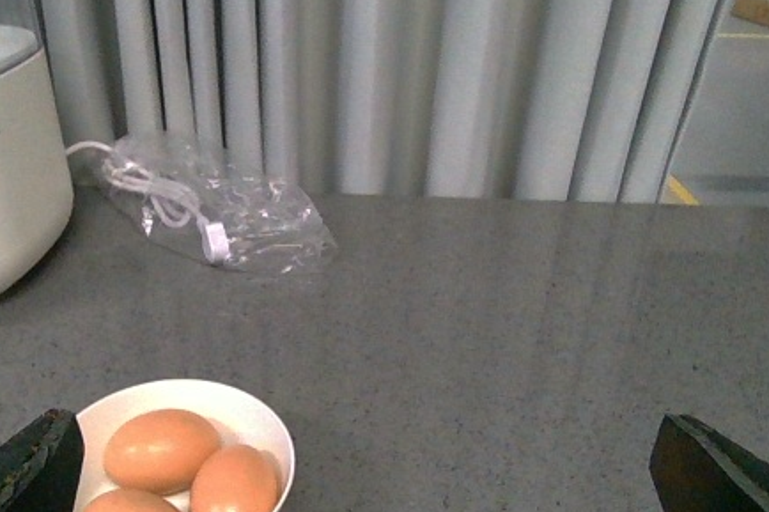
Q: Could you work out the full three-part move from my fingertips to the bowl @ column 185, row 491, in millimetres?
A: The move is 65 mm left, 203 mm down and 177 mm forward.
